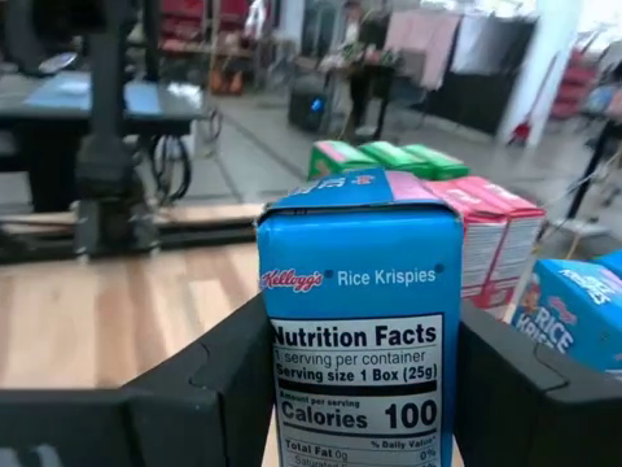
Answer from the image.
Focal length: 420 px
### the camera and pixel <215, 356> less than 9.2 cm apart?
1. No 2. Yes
2

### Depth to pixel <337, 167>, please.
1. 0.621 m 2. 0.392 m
2

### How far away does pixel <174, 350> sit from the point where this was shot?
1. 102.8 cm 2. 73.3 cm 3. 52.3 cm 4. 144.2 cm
3

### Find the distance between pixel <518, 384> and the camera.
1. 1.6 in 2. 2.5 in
2

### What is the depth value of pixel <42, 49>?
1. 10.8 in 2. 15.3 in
1

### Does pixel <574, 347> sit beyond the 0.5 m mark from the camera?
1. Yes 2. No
2

